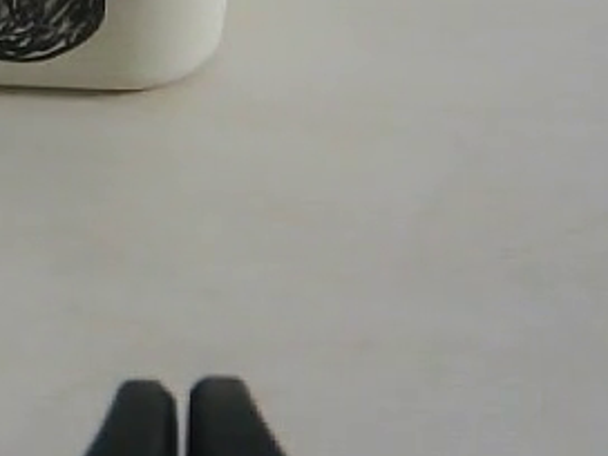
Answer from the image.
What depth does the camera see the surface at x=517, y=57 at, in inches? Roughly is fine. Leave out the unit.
21

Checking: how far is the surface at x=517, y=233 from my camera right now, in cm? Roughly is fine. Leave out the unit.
42

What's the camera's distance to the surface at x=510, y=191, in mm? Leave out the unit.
440

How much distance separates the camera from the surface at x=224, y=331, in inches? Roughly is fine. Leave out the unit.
14

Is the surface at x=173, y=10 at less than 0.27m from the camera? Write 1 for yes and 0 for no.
0

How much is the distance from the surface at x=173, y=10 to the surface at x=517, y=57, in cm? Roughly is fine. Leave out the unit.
17

